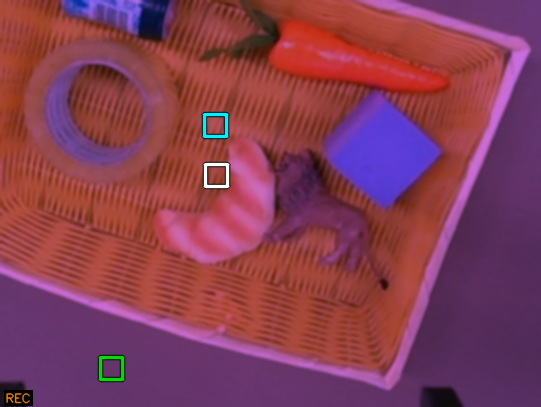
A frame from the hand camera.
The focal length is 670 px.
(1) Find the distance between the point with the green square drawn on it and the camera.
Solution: 632mm
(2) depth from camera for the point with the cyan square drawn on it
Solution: 554mm
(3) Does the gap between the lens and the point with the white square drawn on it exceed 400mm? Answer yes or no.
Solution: yes
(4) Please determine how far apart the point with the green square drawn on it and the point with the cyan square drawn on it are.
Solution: 252mm
